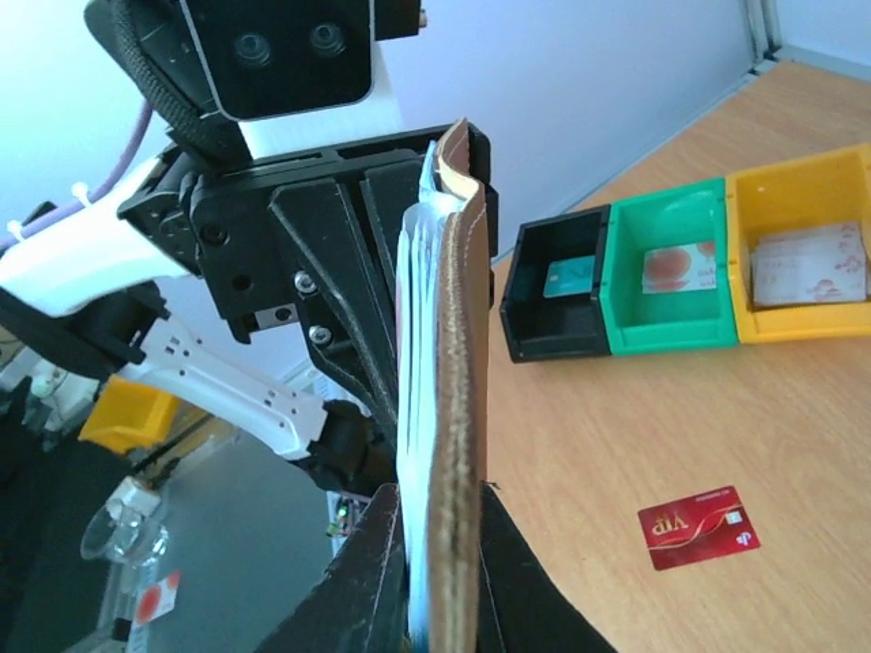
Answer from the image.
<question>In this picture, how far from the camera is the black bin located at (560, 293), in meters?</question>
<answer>About 0.676 meters.</answer>
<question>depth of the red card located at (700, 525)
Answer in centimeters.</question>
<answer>About 45.4 centimeters.</answer>
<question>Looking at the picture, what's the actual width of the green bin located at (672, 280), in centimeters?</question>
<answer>About 11.8 centimeters.</answer>
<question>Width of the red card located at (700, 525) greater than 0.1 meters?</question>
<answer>No.</answer>
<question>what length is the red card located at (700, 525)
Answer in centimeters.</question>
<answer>About 8.4 centimeters.</answer>
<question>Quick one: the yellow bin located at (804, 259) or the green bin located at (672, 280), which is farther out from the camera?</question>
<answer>The green bin.</answer>
